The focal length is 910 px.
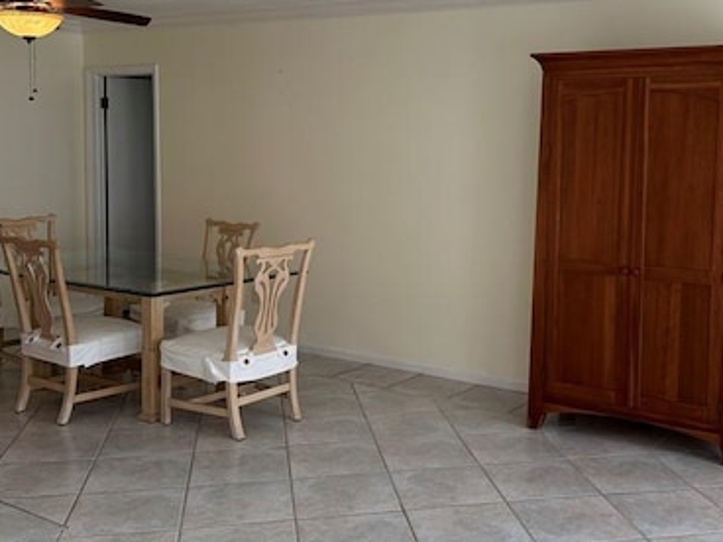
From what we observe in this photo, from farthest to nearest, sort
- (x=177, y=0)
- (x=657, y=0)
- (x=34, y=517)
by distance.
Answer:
(x=177, y=0)
(x=657, y=0)
(x=34, y=517)

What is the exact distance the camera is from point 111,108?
7.51 meters

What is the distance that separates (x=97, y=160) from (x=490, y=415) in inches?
163

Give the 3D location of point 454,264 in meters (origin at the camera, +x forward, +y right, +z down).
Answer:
(5.50, 0.57, -0.04)

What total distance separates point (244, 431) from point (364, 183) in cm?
190

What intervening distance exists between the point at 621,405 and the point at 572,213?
963 mm

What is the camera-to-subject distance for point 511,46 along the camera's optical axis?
5090mm

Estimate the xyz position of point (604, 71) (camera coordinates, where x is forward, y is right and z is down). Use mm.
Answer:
(4178, 1146, -943)

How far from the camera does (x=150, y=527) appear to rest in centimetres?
360

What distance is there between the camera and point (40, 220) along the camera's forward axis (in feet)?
20.0

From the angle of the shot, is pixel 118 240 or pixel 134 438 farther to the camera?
pixel 118 240

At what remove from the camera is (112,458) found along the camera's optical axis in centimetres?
438

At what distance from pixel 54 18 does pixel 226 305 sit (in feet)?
6.01

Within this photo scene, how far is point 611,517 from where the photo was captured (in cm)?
356

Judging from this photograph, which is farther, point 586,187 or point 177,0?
point 177,0

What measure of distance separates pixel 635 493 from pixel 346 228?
284cm

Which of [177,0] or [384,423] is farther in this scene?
[177,0]

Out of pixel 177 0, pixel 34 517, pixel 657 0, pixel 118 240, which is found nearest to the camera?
pixel 34 517

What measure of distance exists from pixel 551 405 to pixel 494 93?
1.83 metres

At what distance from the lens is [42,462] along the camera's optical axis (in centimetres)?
433

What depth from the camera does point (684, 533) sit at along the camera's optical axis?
3.39 metres

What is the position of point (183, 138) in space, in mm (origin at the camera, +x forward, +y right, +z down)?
(6896, -1303, -987)

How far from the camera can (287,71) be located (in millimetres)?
6195
